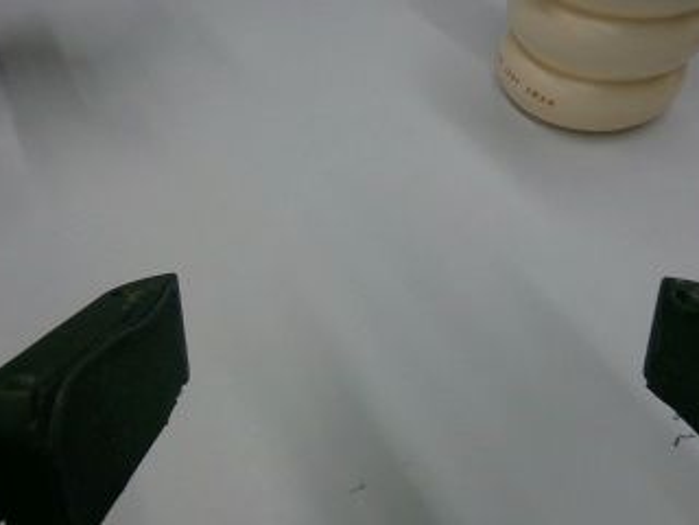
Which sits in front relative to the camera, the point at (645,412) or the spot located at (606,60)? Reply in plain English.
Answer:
Between the spot located at (606,60) and the point at (645,412), the nearer to the camera turns out to be the point at (645,412).
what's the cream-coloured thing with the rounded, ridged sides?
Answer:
a ridged container or stack of rings
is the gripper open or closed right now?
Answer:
the gripper is open.
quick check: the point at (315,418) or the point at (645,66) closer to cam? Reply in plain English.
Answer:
Measured from the camera, the closer of the point at (315,418) and the point at (645,66) is the point at (315,418).
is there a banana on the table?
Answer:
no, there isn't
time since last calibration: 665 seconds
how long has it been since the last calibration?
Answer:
665 seconds
